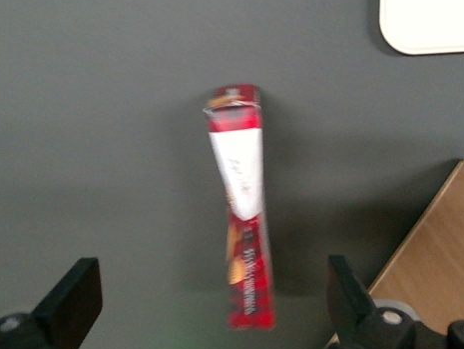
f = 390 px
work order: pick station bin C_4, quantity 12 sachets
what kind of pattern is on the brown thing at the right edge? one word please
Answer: woodgrain
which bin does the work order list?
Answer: bin C_4
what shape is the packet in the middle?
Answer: it's a long, thin, narrow strip.
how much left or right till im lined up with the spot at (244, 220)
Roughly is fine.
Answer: Right by 2 cm.
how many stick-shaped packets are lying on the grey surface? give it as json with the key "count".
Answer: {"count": 1}
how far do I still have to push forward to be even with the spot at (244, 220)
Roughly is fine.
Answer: 14 cm.
